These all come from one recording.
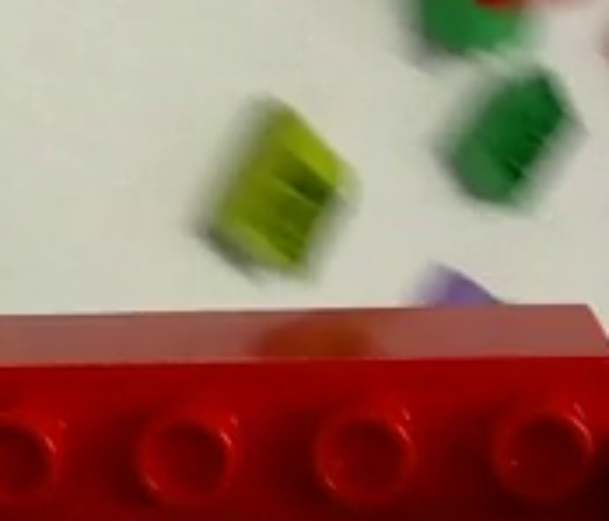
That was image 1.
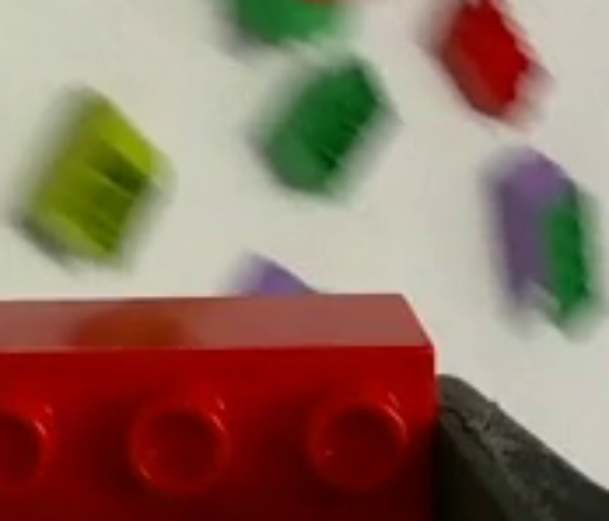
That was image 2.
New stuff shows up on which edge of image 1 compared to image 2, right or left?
left

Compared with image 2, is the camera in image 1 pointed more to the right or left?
left

